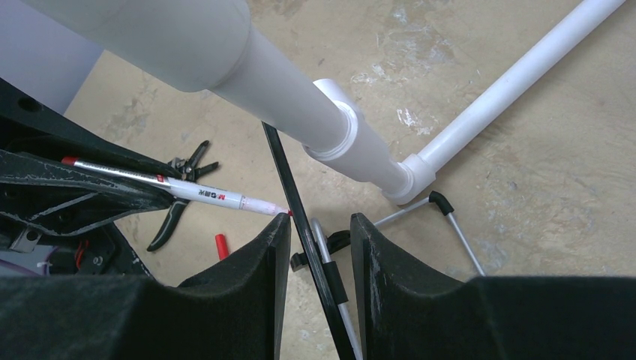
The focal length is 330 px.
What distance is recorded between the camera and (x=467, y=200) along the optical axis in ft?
1.01

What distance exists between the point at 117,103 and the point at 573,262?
0.69m

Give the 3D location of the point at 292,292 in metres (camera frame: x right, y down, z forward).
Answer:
(-0.034, 0.119, 0.359)

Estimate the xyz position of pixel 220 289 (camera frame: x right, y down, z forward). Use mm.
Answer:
(-20, 20, 62)

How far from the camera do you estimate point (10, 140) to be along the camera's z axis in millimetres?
166

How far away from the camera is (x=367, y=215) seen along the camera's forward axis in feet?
1.13

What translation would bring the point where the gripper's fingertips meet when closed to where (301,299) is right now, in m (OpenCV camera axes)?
(-0.022, 0.099, 0.205)

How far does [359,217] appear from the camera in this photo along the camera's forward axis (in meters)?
0.14

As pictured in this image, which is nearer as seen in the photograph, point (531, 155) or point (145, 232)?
point (531, 155)

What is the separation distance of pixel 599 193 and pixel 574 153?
3.8 cm

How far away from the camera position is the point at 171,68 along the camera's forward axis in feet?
0.27

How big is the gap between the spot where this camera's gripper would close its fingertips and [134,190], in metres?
0.11

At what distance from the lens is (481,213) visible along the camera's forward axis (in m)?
0.30

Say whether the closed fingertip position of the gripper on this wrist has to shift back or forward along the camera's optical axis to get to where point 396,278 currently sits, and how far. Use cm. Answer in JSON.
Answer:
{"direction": "back", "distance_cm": 7.4}

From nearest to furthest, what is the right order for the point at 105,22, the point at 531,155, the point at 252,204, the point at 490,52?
1. the point at 105,22
2. the point at 252,204
3. the point at 531,155
4. the point at 490,52

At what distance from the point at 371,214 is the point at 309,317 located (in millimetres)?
128

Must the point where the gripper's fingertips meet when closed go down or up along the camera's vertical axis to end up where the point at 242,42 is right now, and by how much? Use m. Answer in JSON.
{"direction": "up", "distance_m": 0.065}

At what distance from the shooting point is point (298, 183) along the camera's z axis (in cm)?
38.8

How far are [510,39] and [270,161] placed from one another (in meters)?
0.29

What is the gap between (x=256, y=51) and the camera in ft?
0.32

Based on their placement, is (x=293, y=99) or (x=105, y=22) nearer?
(x=105, y=22)

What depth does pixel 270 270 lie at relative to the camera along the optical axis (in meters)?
0.09

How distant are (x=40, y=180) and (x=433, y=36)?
368mm

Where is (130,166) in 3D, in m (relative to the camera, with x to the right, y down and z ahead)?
(-0.110, -0.011, 0.183)

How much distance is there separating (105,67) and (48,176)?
1.939 feet

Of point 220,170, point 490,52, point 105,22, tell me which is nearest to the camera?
point 105,22

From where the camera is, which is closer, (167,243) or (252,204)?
(252,204)
